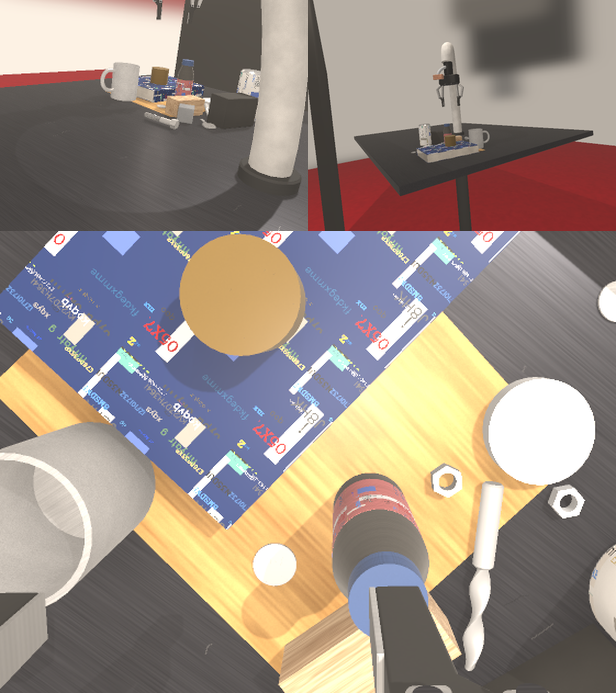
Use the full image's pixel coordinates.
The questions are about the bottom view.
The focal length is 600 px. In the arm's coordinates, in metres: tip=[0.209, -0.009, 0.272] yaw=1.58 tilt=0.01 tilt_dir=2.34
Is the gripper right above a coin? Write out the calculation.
Coin: pixel (275, 563)
Spot straight below the gripper: (281, 452)
Offset right in the image ≈ -0.008 m
Offset up in the image ≈ -0.070 m
Image right, in the arm's axes = (cos(yaw), sin(yaw)) = (cos(1.58), sin(1.58)) = (-0.009, 1.000)
Image up, in the arm's axes = (-sin(yaw), cos(yaw)) = (-1.000, -0.009)
Move = offset right × image right + offset up × image up = -0.008 × (-0.009, 1.000) + (-0.070) × (-1.000, -0.009) = (0.070, -0.007) m
New position = tip + move = (0.209, -0.009) + (0.070, -0.007) = (0.279, -0.016) m
Distance to move = √(0.070² + (-0.007)²) = 0.070 m
Lined up (within 0.02 m)? 0.070 ≥ 0.02, so no
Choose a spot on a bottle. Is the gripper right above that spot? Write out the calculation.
Bottle: pixel (374, 543)
Spot straight below the gripper: (281, 452)
Offset right in the image ≈ 0.044 m
Offset up in the image ≈ -0.024 m
Image right, in the arm's axes = (cos(yaw), sin(yaw)) = (cos(1.58), sin(1.58)) = (-0.009, 1.000)
Image up, in the arm's axes = (-sin(yaw), cos(yaw)) = (-1.000, -0.009)
Move = offset right × image right + offset up × image up = 0.044 × (-0.009, 1.000) + (-0.024) × (-1.000, -0.009) = (0.024, 0.044) m
New position = tip + move = (0.209, -0.009) + (0.024, 0.044) = (0.233, 0.035) m
Distance to move = √(0.024² + 0.044²) = 0.050 m
Lined up (within 0.02 m)? 0.050 ≥ 0.02, so no
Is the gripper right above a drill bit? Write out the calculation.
Drill bit: pixel (484, 566)
Spot straight below the gripper: (281, 452)
Offset right in the image ≈ 0.110 m
Offset up in the image ≈ -0.071 m
Image right, in the arm's axes = (cos(yaw), sin(yaw)) = (cos(1.58), sin(1.58)) = (-0.009, 1.000)
Image up, in the arm's axes = (-sin(yaw), cos(yaw)) = (-1.000, -0.009)
Move = offset right × image right + offset up × image up = 0.110 × (-0.009, 1.000) + (-0.071) × (-1.000, -0.009) = (0.070, 0.111) m
New position = tip + move = (0.209, -0.009) + (0.070, 0.111) = (0.279, 0.102) m
Distance to move = √(0.070² + 0.111²) = 0.131 m
Lined up (within 0.02 m)? 0.131 ≥ 0.02, so no
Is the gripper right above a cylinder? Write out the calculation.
Cylinder: pixel (242, 296)
Spot straight below the gripper: (281, 452)
Offset right in the image ≈ -0.011 m
Offset up in the image ≈ 0.077 m
Image right, in the arm's axes = (cos(yaw), sin(yaw)) = (cos(1.58), sin(1.58)) = (-0.009, 1.000)
Image up, in the arm's axes = (-sin(yaw), cos(yaw)) = (-1.000, -0.009)
Move = offset right × image right + offset up × image up = -0.011 × (-0.009, 1.000) + 0.077 × (-1.000, -0.009) = (-0.077, -0.012) m
New position = tip + move = (0.209, -0.009) + (-0.077, -0.012) = (0.132, -0.021) m
Distance to move = √((-0.077)² + (-0.012)²) = 0.078 m
Lined up (within 0.02 m)? 0.078 ≥ 0.02, so no
